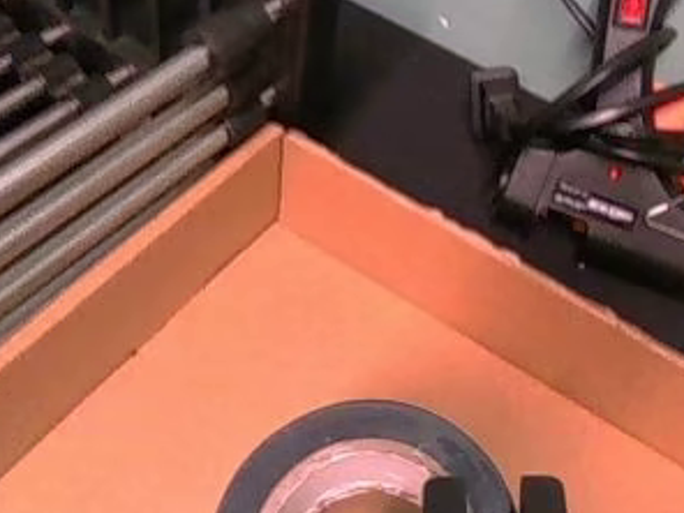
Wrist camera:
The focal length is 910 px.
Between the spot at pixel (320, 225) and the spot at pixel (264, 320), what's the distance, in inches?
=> Best guess: 1.4 inches.
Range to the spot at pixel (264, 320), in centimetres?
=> It's roughly 28.1 centimetres from the lens.
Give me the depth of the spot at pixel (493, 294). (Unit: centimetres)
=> Around 26.4 centimetres.
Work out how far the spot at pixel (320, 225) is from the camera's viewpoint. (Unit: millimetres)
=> Approximately 294 millimetres.
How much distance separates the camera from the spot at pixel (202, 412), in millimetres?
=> 260 millimetres or so.
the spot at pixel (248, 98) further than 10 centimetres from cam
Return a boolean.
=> True
